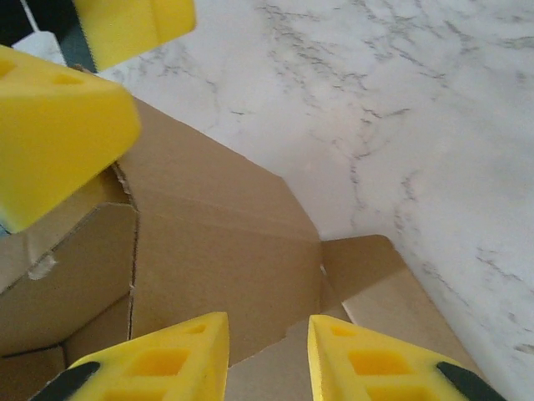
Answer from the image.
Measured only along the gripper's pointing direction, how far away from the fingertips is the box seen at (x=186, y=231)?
20 millimeters
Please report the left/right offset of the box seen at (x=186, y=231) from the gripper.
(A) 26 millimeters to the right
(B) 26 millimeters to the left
(B)
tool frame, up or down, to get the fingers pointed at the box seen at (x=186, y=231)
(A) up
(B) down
(A)
